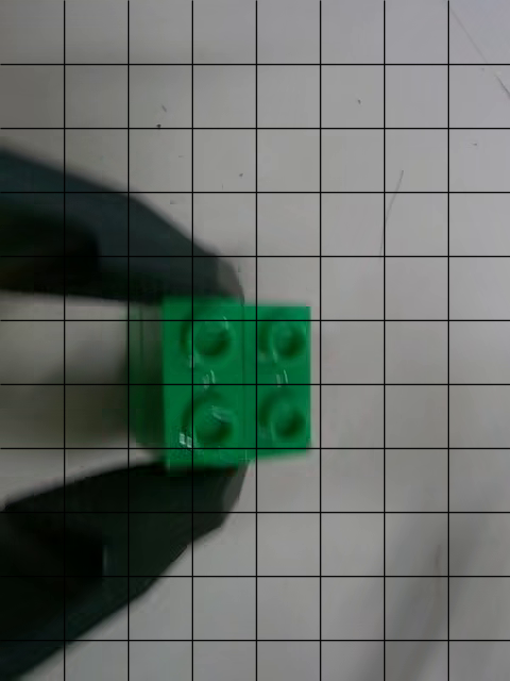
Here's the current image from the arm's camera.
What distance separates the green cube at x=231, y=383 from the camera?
0.09 m.

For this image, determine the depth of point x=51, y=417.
0.09 m.

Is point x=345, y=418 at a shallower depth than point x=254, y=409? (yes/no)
No.

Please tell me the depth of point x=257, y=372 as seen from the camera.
0.09 m.

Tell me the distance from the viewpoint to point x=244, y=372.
0.09 m.

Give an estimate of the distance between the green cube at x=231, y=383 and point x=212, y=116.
0.08 m.

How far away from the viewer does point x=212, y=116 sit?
0.11 m.

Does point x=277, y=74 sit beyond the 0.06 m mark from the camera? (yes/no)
Yes.

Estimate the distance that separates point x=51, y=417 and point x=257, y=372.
0.05 m.

